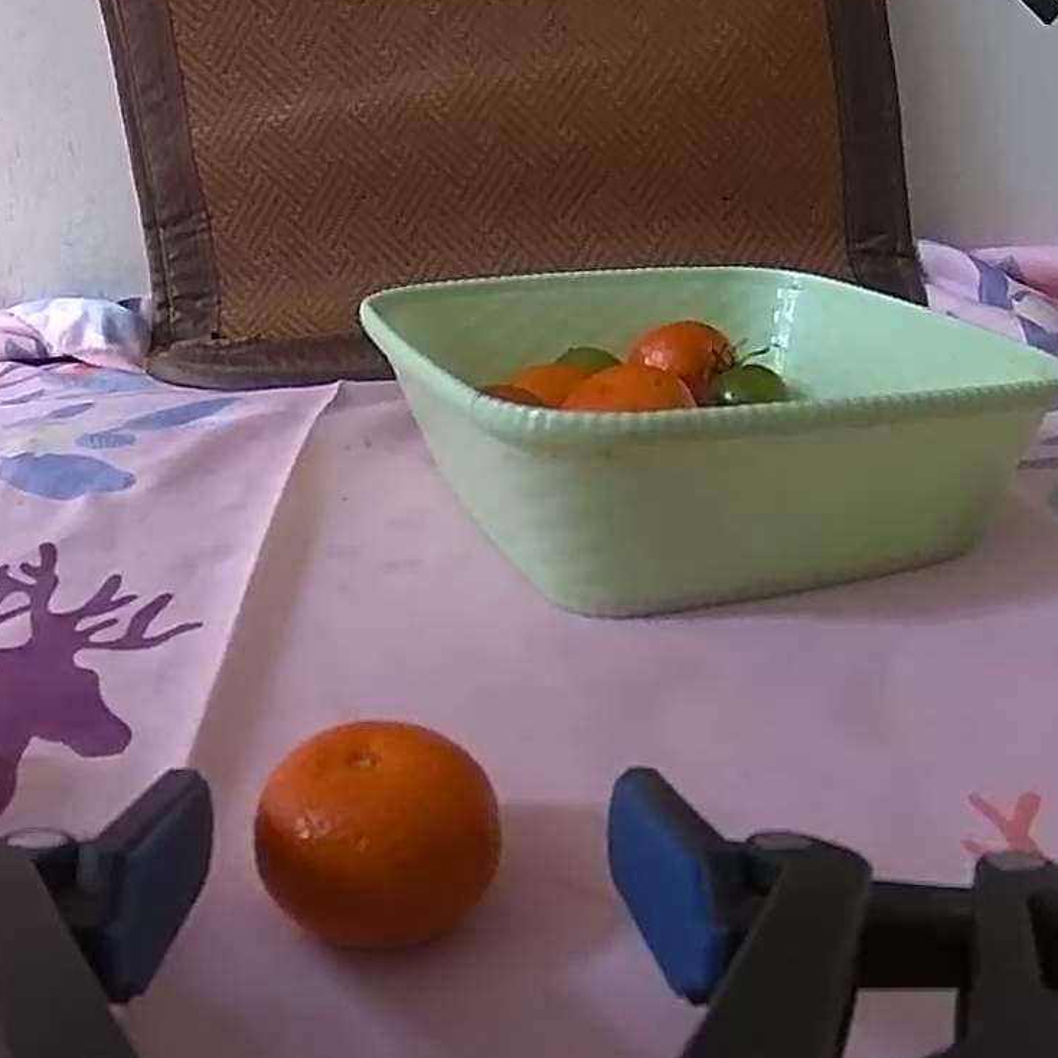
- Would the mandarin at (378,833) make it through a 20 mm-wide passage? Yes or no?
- No
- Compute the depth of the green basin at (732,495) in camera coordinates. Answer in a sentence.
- The range from the camera to the green basin at (732,495) is 224 mm.
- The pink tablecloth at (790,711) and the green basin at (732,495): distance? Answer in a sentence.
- Measured point to point, the pink tablecloth at (790,711) and the green basin at (732,495) are 48 mm apart.
